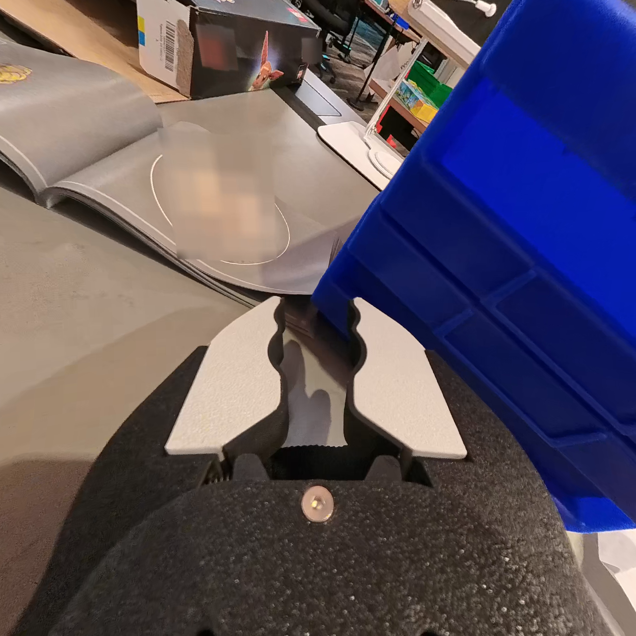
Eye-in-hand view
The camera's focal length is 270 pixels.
Guess how far pixel x=497, y=366 is from the lens. 12.7 centimetres
Guess how far pixel x=99, y=11 is from the lens. 29.6 centimetres
Guess how far pixel x=296, y=467 is from the lens. 14.7 centimetres
Guess how far pixel x=104, y=24 is from the lens. 28.8 centimetres
Guess how far pixel x=395, y=38 is from the lens. 328.6 centimetres
